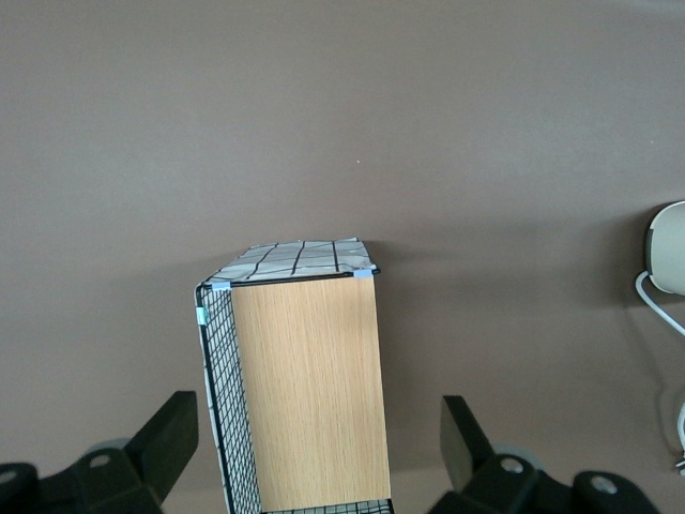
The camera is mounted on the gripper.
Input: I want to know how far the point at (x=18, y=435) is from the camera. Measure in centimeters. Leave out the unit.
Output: 60.0
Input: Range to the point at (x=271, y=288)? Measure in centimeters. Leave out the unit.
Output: 38.5
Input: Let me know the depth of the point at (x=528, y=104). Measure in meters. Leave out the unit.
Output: 0.558
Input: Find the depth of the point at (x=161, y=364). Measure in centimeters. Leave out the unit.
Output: 59.1
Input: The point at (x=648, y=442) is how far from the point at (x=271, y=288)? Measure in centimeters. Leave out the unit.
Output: 64.4
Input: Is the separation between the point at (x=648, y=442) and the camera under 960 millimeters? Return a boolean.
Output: true
